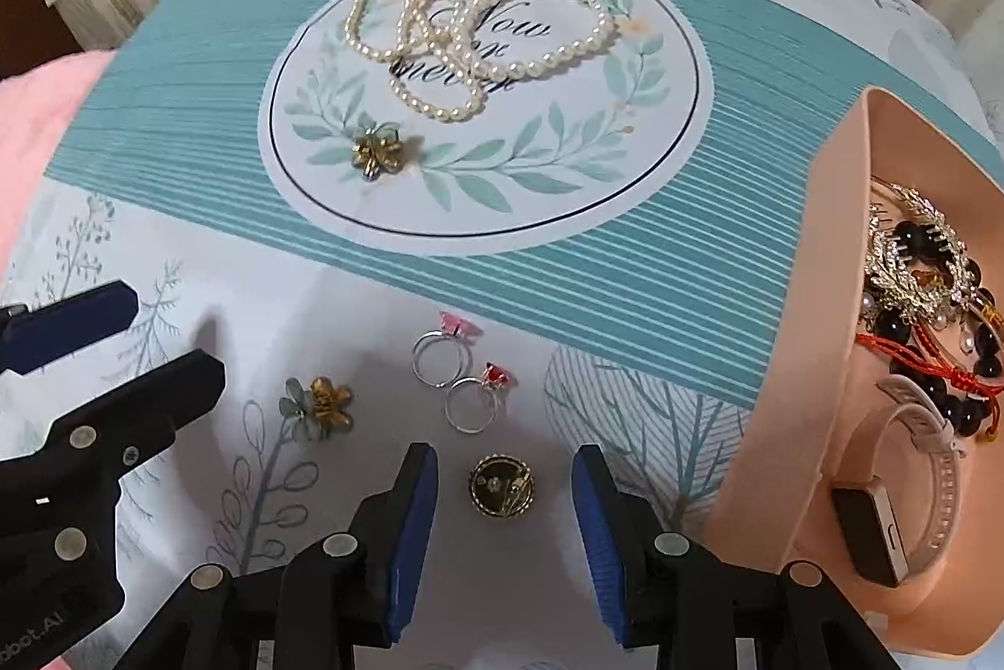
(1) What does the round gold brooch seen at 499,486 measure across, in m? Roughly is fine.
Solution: About 0.02 meters
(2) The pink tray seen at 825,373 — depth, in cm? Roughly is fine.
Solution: About 9 centimeters
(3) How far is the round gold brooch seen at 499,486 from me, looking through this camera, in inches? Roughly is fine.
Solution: About 5 inches
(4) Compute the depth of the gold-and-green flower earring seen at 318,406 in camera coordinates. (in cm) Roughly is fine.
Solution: About 14 centimeters
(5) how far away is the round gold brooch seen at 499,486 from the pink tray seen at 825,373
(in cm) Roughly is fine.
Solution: About 10 centimeters
